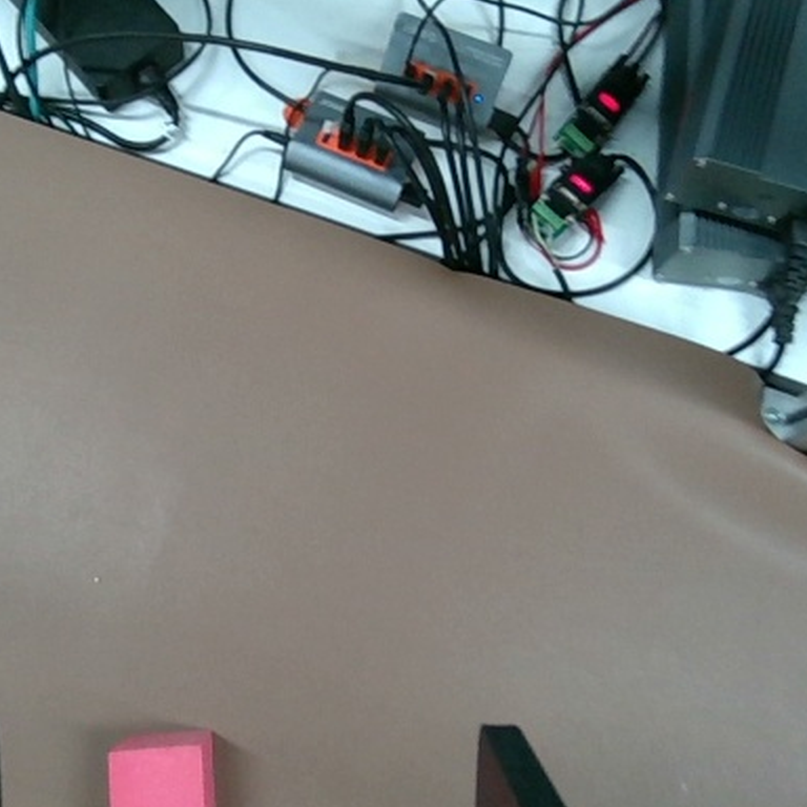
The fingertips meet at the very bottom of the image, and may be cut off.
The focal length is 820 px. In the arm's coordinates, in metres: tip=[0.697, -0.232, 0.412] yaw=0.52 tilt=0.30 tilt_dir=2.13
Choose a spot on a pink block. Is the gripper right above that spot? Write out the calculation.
Pink block: pixel (160, 772)
Where the gripper would land: (287, 677)
Error right in the picture: about -0.078 m
Error up in the picture: about -0.053 m
Picture right, in the arm's axes = (cos(yaw), sin(yaw)) = (cos(0.52), sin(0.52)) = (0.868, 0.497)
Picture up, in the arm's axes = (-sin(yaw), cos(yaw)) = (-0.497, 0.868)
Move = error right * picture right + error up * picture up = -0.078 * (0.868, 0.497) + (-0.053) * (-0.497, 0.868) = (-0.041, -0.085) m
Target = tip + move = (0.697, -0.232) + (-0.041, -0.085) = (0.656, -0.317) m
Length of the move = sqrt((-0.041)^2 + (-0.085)^2) = 0.094 m
Lined up (within 0.02 m)? 0.094 >= 0.02, so no
